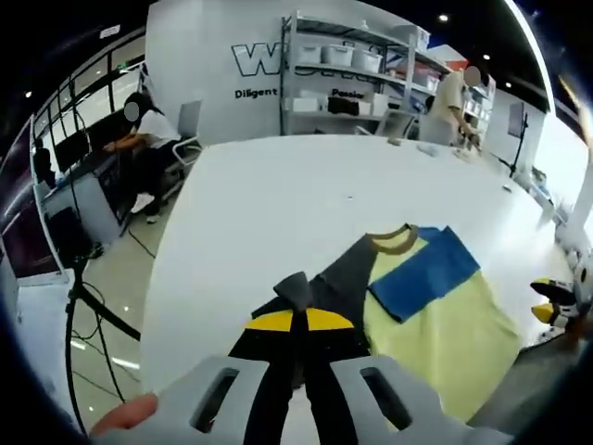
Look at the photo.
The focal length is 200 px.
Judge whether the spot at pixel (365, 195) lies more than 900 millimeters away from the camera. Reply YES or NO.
NO
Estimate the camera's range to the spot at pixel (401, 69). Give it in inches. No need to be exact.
I'd say 71 inches.
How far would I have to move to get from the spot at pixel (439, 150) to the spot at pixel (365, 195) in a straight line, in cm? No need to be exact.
I'd say 102 centimeters.
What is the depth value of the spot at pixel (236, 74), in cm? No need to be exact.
Looks like 178 centimeters.
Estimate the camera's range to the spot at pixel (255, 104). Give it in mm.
The depth is 2106 millimeters.
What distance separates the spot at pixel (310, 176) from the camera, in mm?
It's 596 millimeters away.
